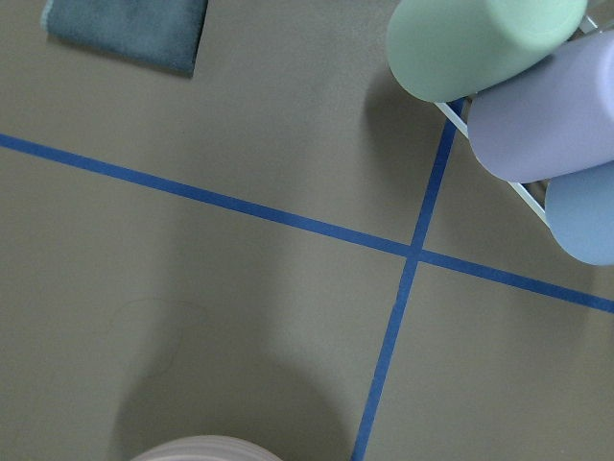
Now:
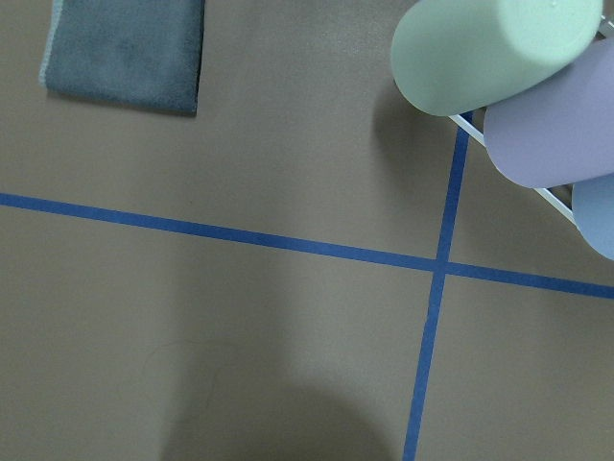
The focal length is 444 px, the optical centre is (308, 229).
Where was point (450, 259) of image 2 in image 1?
[424, 247]
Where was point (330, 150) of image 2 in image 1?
[320, 126]
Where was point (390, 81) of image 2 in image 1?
[385, 65]
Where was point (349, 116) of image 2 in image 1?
[342, 96]
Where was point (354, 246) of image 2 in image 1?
[332, 223]
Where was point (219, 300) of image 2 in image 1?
[193, 261]
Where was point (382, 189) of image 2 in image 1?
[366, 171]
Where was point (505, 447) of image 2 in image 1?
[456, 436]
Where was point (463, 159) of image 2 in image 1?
[448, 151]
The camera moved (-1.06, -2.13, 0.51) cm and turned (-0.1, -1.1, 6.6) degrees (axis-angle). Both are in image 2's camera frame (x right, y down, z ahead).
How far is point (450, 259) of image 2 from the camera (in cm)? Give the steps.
Same point in image 1: (424, 247)
Lens distortion: small
Without the rotation = (424, 247) rotated by (0.1, 1.1, -6.6) degrees = (434, 232)
Parallax in y = 232 - 259 = -27 px
Pixels from centre = 232 - 229 = 3 px
Depth = (focal length · move down - pixels from centre · move ahead) / parallax = (444 · (-2.13) - 3 · 0.51) / (-27) = (-945.72 - 1.53) / (-27) = -947.25 / (-27) = 35.1 cm
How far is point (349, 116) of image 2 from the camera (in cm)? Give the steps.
Same point in image 1: (342, 96)
Lens distortion: small
Without the rotation = (342, 96) rotated by (0.1, 1.1, -6.6) degrees = (335, 91)
Parallax in y = 91 - 116 = -25 px
Pixels from centre = 91 - 229 = -138 px
Depth = (focal length · move down - pixels from centre · move ahead) / parallax = (444 · (-2.13) - (-138) · 0.51) / (-25) = (-945.72 - (-70.38)) / (-25) = -875.34 / (-25) = 35.0 cm
